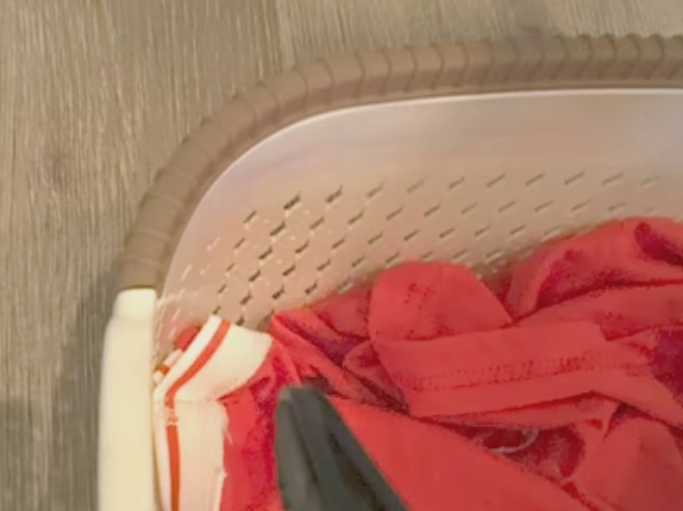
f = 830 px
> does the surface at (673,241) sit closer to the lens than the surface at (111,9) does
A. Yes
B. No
A. Yes
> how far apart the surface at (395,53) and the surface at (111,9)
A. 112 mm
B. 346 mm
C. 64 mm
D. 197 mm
D. 197 mm
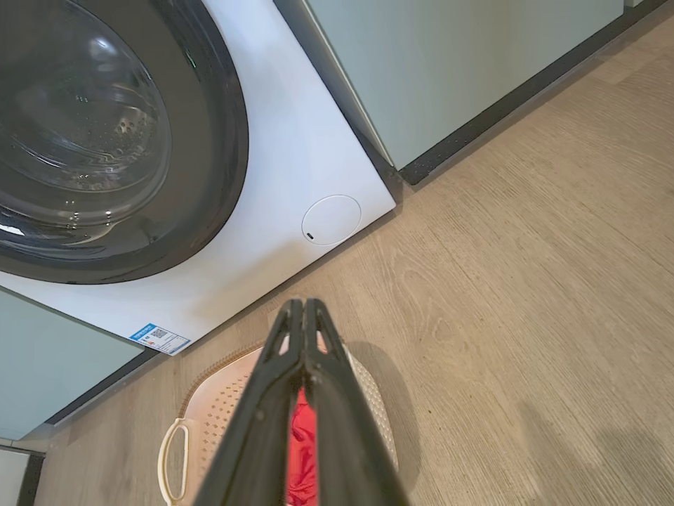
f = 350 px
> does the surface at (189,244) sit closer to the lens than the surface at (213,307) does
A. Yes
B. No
A. Yes
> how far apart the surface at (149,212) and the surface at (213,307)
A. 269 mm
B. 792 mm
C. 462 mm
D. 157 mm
A. 269 mm
